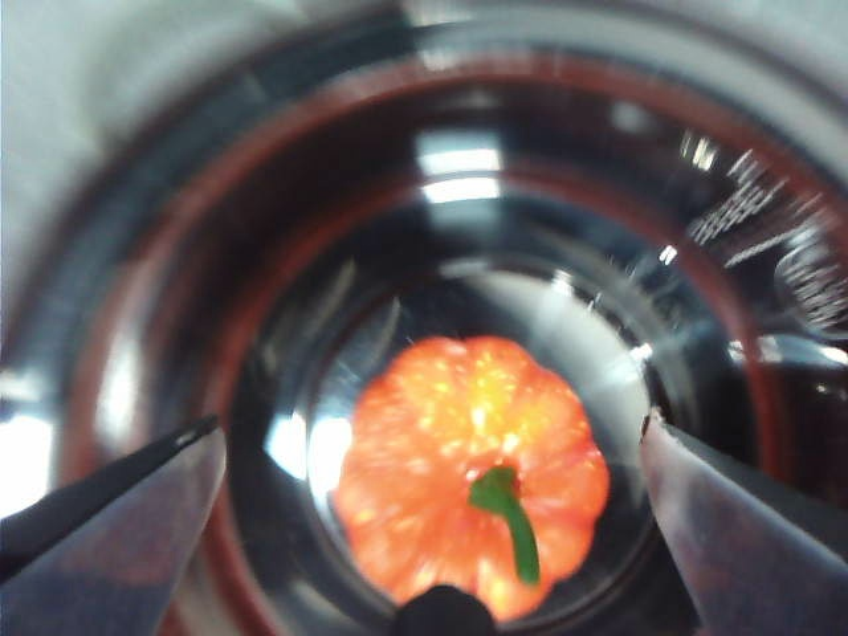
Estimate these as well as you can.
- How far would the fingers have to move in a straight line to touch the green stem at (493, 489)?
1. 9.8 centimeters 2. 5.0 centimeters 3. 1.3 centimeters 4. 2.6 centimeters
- 4. 2.6 centimeters
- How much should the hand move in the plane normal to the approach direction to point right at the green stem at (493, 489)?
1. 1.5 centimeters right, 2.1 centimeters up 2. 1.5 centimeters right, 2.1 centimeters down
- 2. 1.5 centimeters right, 2.1 centimeters down
